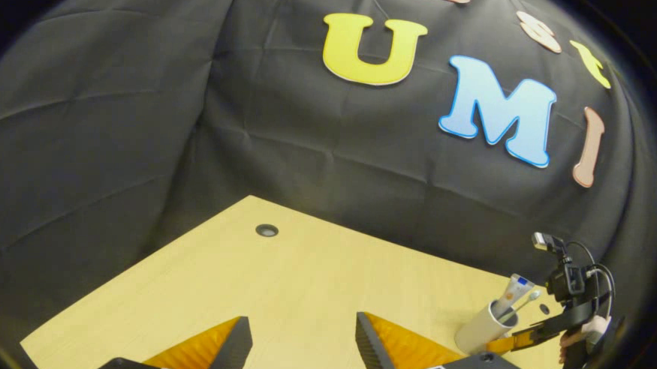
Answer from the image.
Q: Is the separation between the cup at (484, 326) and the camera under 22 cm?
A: No.
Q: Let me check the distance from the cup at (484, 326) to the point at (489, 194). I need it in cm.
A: 51.1 cm.
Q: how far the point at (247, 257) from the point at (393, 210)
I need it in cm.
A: 49.2 cm.
